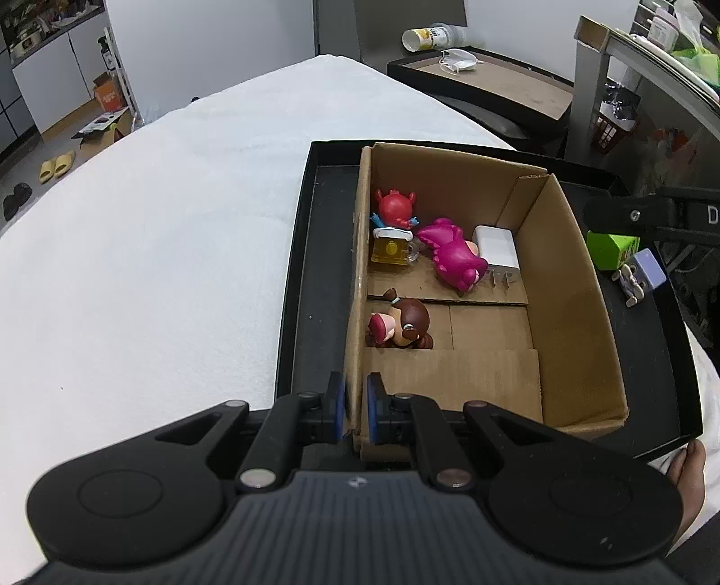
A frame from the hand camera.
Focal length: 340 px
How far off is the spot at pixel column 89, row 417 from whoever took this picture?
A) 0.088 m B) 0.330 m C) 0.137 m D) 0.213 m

D) 0.213 m

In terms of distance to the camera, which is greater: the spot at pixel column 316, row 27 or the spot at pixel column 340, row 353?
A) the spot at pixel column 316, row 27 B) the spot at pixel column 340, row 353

A) the spot at pixel column 316, row 27

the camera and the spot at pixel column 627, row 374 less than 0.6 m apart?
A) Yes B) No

A) Yes

